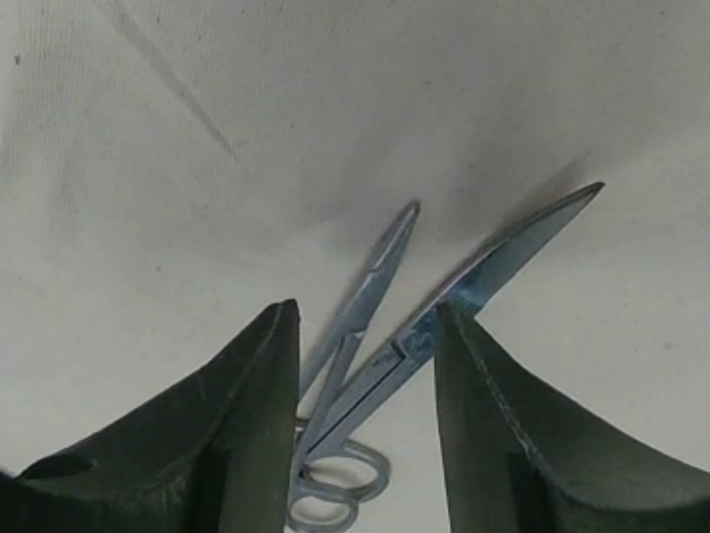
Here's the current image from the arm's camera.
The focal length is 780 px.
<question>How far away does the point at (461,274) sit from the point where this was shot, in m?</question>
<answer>about 0.163m</answer>
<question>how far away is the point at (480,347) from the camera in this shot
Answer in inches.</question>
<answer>about 4.7in</answer>
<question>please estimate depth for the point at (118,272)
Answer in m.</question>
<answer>about 0.173m</answer>
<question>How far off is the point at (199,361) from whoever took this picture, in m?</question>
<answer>about 0.192m</answer>
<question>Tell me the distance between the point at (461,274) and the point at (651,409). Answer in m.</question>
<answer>about 0.066m</answer>
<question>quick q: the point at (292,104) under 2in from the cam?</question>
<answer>no</answer>
